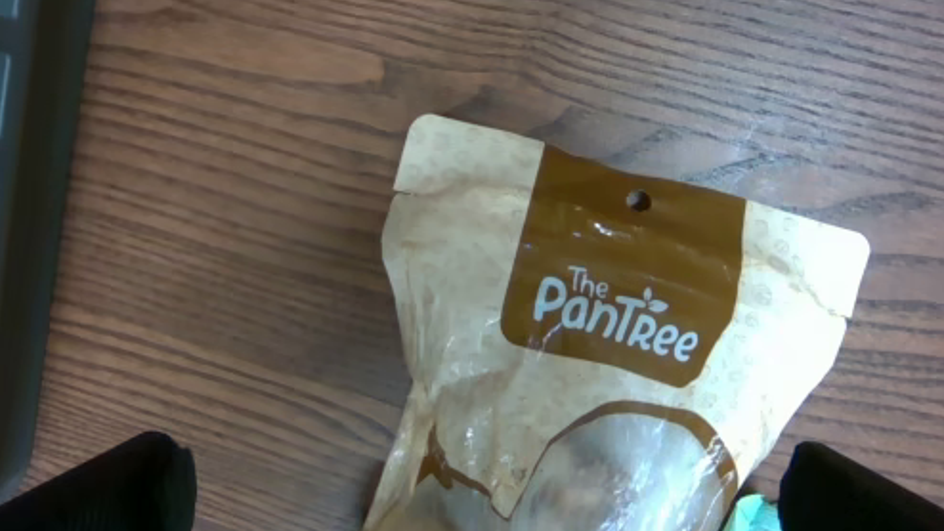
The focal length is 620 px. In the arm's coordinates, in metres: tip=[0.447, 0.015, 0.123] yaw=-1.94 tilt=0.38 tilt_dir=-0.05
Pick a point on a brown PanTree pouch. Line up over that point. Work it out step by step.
Brown PanTree pouch: at (623, 304)
Spot straight below the gripper: (513, 341)
Error right in the picture ≈ 0.032 m
Error up in the picture ≈ 0.010 m
Picture right, in the arm's axes = (cos(yaw), sin(yaw)) = (cos(-1.94), sin(-1.94)) = (-0.361, -0.933)
Picture up, in the arm's axes = (-sin(yaw), cos(yaw)) = (0.933, -0.361)
Move = error right · picture right + error up · picture up = 0.032 · (-0.361, -0.933) + 0.010 · (0.933, -0.361) = (-0.002, -0.033) m
New position = tip + move = (0.447, 0.015) + (-0.002, -0.033) = (0.445, -0.018) m
Distance to move = √((-0.002)² + (-0.033)²) = 0.033 m
Lined up before moving (within 0.02 m)? 0.033 ≥ 0.02, so no
